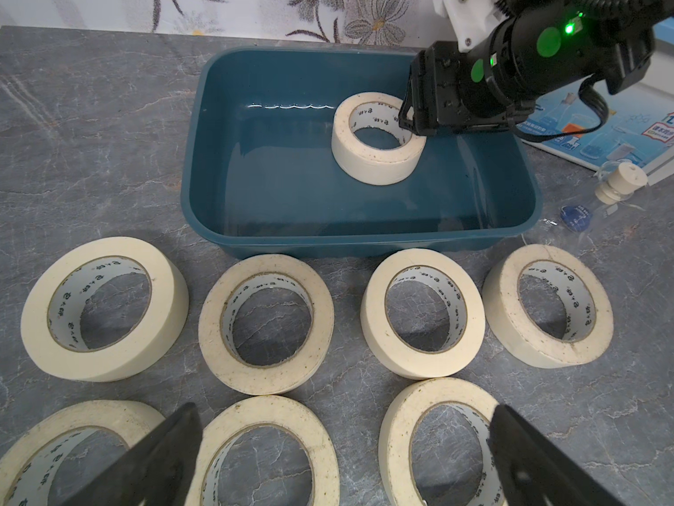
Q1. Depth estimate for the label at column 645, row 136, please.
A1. ~35.3 centimeters

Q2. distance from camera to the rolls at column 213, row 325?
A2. ~25.4 centimeters

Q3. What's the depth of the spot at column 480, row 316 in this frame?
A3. ~27.8 centimeters

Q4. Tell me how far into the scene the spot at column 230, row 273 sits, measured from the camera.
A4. ~27.3 centimeters

